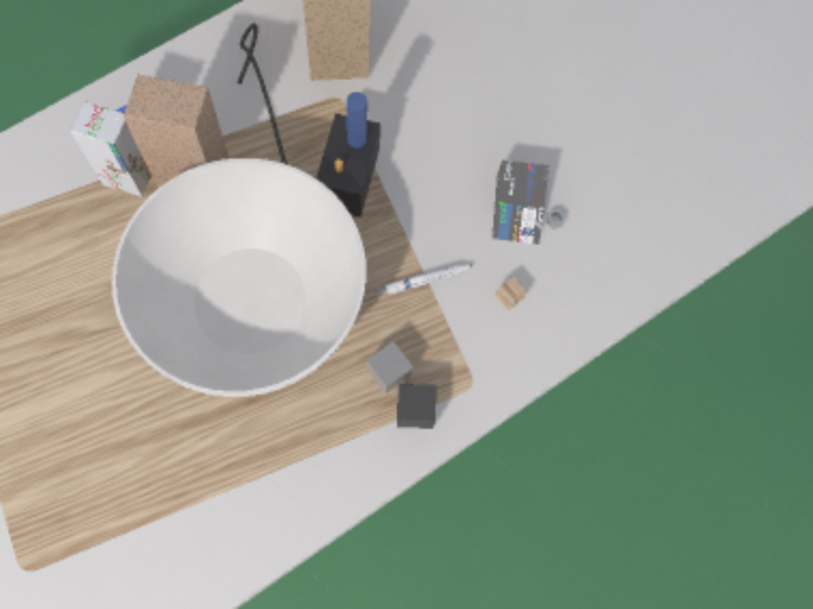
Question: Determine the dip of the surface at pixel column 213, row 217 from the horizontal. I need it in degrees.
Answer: 48

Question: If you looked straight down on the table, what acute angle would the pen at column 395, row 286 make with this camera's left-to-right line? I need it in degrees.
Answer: 18

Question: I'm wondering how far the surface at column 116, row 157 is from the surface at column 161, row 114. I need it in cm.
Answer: 8

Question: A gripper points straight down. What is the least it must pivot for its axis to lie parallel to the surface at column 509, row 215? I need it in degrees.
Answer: 65

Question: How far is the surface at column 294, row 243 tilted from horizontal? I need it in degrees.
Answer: 42

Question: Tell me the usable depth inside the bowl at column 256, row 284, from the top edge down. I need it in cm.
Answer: 8

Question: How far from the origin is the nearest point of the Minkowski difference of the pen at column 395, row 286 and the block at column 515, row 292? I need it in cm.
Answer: 3

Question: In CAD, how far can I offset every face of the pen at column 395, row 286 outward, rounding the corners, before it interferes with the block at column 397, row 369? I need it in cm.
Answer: 5

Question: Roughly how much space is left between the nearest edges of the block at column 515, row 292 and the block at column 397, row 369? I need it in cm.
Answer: 11

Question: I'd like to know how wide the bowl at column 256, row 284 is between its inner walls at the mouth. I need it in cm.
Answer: 21

